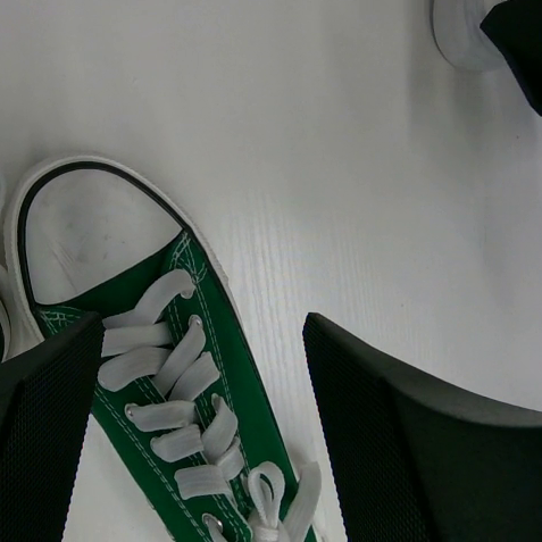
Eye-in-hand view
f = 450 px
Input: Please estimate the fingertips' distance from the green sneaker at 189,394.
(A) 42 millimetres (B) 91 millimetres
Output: A
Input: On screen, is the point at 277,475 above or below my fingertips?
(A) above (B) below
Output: B
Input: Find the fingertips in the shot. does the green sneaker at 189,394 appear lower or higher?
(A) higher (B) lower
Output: B
